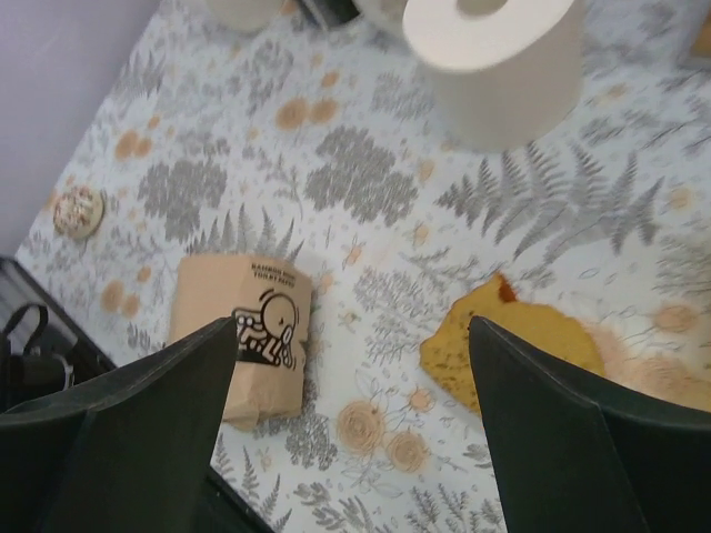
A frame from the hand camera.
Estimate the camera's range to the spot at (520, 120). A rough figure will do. Looks like 12 inches.
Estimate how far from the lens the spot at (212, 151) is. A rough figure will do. 20 inches.
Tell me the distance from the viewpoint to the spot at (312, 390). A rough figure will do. I'd say 14 inches.
